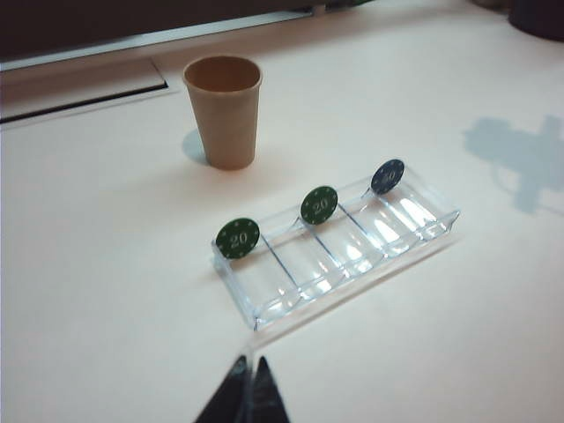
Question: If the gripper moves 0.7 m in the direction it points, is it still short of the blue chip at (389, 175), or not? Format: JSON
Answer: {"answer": false}

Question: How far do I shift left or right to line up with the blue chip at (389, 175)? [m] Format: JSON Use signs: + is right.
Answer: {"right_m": 0.104}

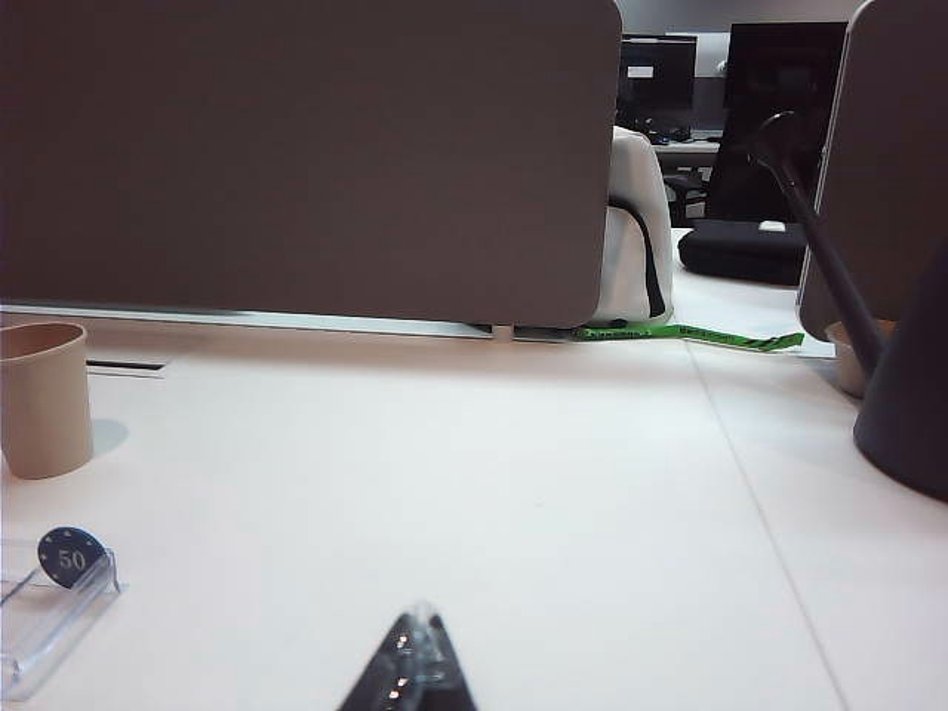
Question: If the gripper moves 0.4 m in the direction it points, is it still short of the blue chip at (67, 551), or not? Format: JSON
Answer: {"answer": false}

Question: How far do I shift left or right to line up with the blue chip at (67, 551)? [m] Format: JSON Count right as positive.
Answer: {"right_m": -0.211}

